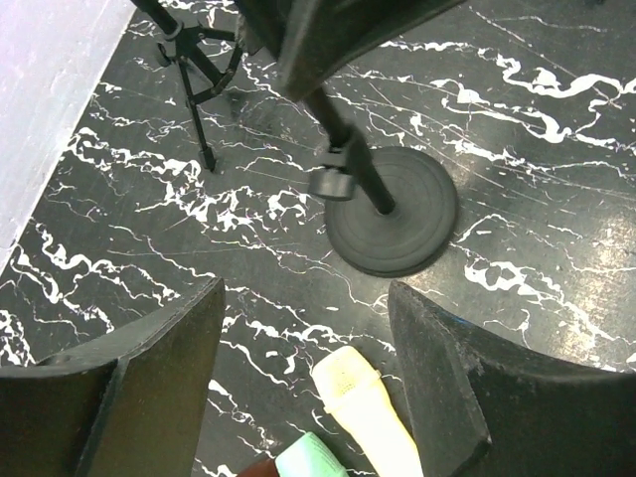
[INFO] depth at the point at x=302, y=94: 0.149 m.
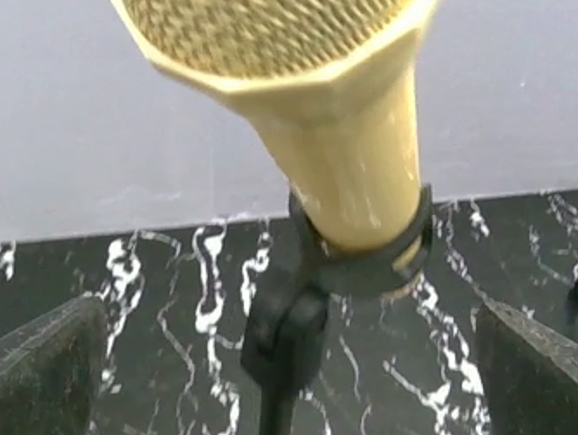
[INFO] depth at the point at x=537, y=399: 0.114 m.
